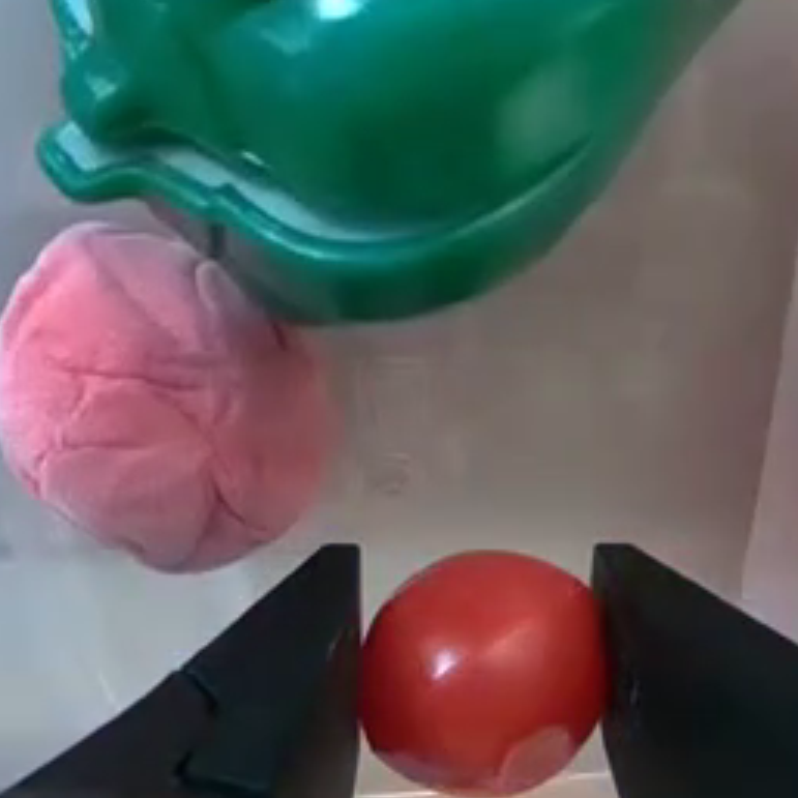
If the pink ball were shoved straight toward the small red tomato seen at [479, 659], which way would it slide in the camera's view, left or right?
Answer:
right
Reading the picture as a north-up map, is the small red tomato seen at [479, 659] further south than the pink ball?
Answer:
yes
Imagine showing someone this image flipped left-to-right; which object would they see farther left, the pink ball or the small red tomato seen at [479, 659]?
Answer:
the small red tomato
